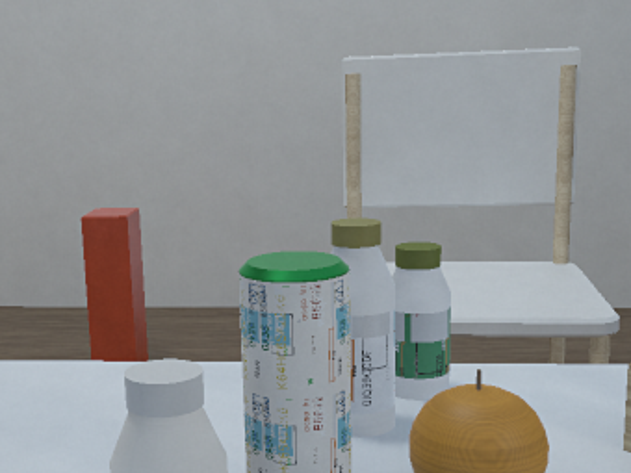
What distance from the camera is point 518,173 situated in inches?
74.86

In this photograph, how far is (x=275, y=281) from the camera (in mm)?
459

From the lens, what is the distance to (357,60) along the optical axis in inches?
74.15

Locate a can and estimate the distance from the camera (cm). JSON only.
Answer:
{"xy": [297, 390], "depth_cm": 46.8}

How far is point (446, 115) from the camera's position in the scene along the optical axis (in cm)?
189.1

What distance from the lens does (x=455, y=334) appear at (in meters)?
1.557

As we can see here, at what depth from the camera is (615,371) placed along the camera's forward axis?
0.732m

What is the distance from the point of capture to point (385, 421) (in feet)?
2.026

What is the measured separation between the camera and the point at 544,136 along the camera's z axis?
6.188 feet
